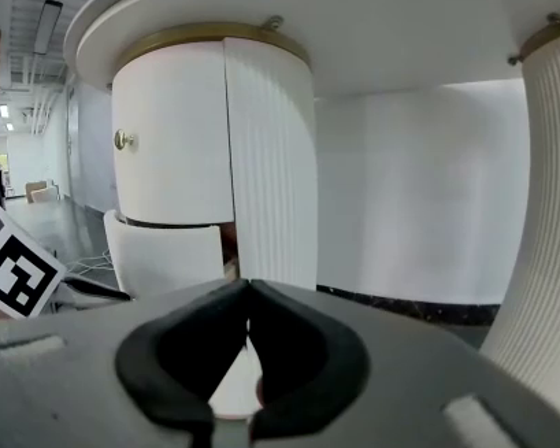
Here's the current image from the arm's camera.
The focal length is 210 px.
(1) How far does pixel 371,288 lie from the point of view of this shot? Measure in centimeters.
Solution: 71.4cm
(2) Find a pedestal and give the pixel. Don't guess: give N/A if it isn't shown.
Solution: 207,155
